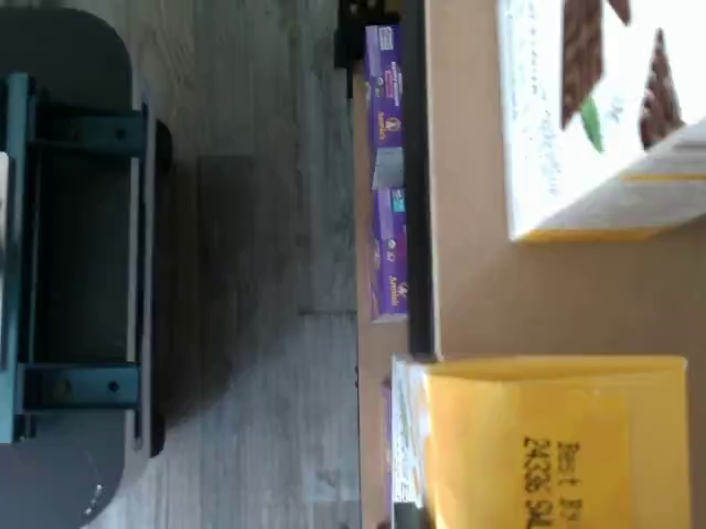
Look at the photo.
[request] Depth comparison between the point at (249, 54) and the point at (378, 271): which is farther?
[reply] The point at (249, 54).
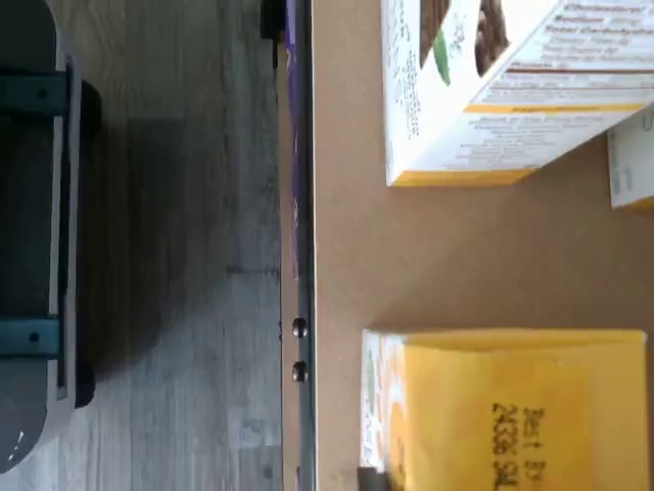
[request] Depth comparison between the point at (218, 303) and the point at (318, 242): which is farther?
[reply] The point at (218, 303).
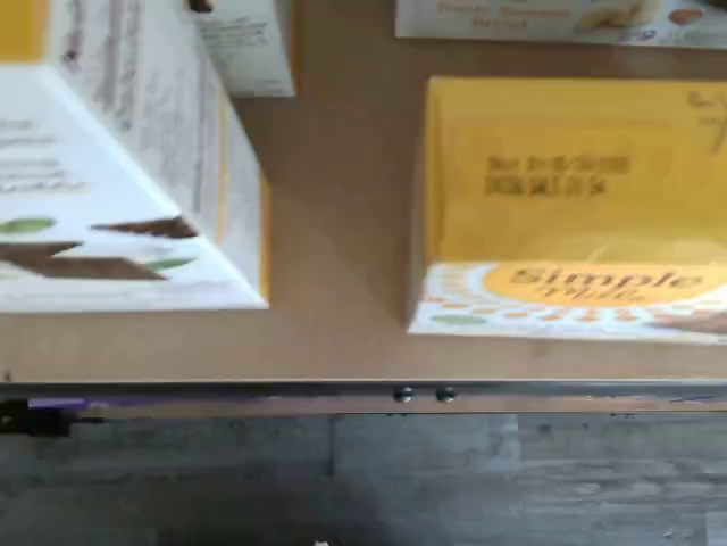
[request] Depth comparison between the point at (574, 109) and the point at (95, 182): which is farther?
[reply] The point at (574, 109).
